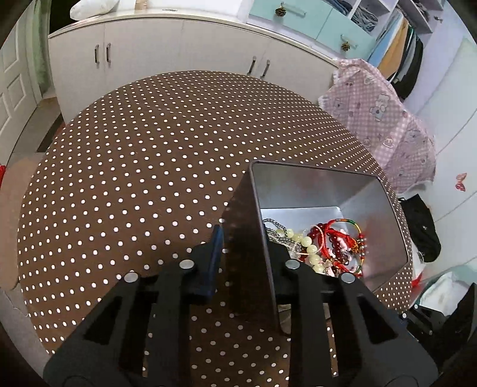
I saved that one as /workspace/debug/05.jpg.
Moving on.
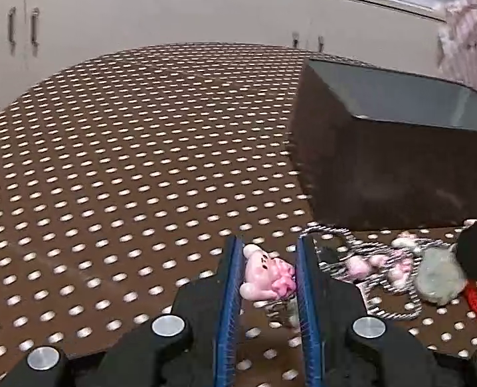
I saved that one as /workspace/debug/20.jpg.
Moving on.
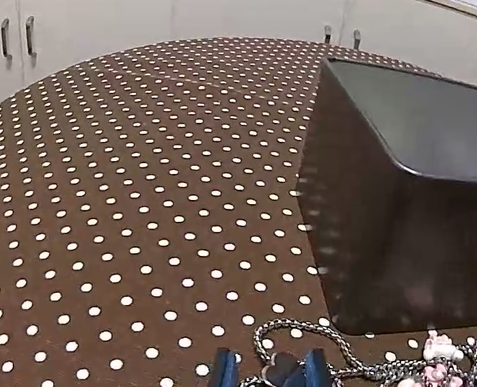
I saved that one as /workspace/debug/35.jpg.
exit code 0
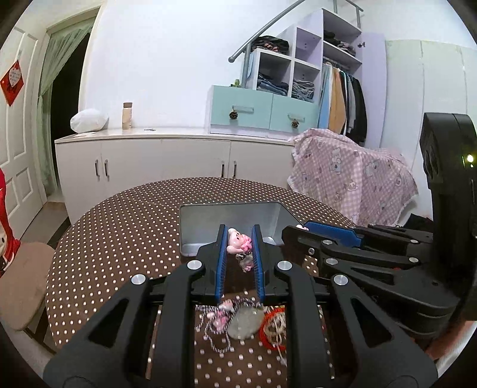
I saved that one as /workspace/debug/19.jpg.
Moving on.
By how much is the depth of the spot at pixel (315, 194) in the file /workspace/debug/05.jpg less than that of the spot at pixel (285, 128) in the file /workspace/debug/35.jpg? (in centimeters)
11.0
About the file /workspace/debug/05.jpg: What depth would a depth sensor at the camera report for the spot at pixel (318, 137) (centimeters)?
27.3
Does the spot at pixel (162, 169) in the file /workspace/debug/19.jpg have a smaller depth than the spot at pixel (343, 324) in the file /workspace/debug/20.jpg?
No
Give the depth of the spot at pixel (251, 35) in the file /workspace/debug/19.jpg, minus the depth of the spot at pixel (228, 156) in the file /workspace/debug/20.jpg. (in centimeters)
87.4
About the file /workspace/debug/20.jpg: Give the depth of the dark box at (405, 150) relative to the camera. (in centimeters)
19.3
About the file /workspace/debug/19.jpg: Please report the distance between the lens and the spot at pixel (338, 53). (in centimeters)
106.9
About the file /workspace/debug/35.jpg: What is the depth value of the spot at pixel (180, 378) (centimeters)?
11.9
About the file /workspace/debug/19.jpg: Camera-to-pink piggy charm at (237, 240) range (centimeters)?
11.9
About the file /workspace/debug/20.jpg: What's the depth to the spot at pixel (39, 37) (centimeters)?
92.1
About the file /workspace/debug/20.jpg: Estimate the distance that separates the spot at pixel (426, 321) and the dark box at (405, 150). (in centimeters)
8.5
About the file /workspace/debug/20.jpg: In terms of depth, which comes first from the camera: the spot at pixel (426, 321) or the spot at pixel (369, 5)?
spot at pixel (426, 321)
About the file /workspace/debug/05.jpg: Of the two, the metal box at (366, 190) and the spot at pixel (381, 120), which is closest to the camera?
metal box at (366, 190)
